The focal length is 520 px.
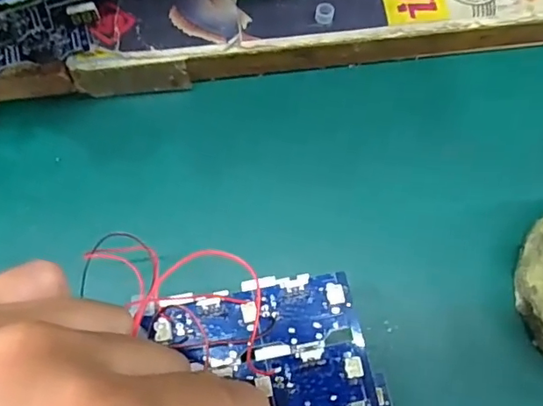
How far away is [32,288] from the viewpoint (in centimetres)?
13.9

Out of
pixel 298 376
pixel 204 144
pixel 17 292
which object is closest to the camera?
pixel 17 292

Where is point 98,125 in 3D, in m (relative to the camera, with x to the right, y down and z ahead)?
(-0.084, -0.038, 0.253)

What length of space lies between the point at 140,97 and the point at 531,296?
0.653ft

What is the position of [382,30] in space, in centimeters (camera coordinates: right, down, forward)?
(5.1, -8.0, 24.3)

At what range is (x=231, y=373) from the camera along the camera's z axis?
176mm

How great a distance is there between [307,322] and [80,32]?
6.49 inches

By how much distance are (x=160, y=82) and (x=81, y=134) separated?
46 mm

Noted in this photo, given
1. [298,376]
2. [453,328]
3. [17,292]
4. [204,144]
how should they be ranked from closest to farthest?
[17,292] → [298,376] → [453,328] → [204,144]

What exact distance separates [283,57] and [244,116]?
34 mm

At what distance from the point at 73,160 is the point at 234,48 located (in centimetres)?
9.3

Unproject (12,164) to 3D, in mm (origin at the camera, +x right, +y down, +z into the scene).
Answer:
(-124, -19, 247)

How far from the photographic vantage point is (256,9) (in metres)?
0.247

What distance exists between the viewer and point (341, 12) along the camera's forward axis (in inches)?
9.67

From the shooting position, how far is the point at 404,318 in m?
0.232

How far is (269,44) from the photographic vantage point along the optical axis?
241mm

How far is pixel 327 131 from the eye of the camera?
0.850 feet

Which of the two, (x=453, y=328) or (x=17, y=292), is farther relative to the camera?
(x=453, y=328)

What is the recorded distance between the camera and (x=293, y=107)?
0.261 metres

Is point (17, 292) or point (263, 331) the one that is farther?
point (263, 331)

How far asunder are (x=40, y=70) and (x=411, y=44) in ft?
0.569

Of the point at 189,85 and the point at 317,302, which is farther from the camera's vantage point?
the point at 189,85

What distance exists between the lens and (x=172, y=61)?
23.9cm
